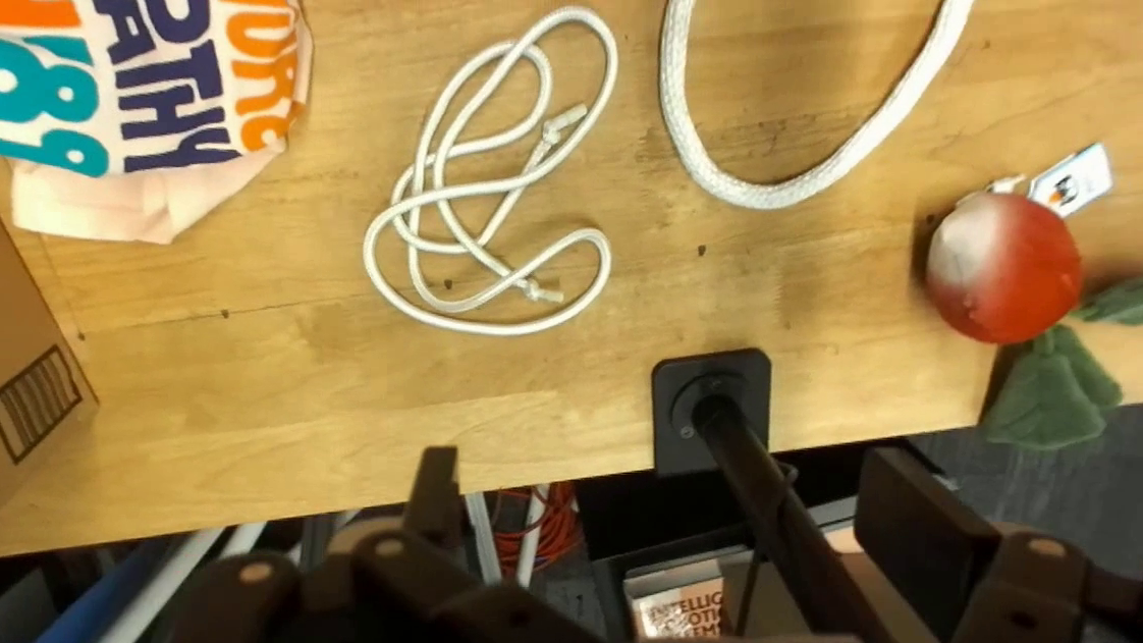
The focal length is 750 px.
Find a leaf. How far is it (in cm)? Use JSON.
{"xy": [1044, 416], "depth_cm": 48.0}
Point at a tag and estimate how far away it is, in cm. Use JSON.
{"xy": [1076, 181], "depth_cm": 44.7}
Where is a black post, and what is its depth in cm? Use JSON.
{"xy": [836, 609], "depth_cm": 31.4}
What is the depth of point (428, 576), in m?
0.108
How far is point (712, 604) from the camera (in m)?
1.002
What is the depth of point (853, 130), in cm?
42.7
